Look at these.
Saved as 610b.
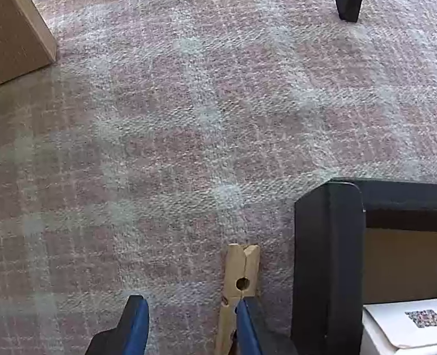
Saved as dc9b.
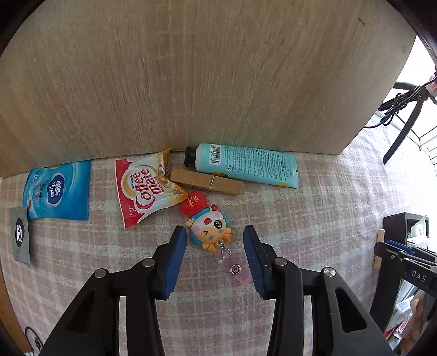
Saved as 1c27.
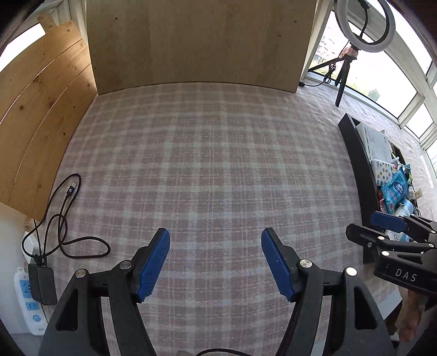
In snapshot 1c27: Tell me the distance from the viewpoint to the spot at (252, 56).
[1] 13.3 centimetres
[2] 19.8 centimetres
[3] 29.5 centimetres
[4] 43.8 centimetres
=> 3
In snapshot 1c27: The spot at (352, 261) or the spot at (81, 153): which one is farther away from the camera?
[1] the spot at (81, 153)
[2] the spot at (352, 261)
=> 1
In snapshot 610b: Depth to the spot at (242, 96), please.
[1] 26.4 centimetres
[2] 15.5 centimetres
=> 2
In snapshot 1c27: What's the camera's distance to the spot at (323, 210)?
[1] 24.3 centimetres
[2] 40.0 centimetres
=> 1
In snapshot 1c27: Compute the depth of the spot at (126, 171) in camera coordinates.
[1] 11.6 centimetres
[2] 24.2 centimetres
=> 2
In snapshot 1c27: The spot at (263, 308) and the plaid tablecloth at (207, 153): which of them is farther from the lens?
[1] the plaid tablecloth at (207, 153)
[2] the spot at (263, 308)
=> 1
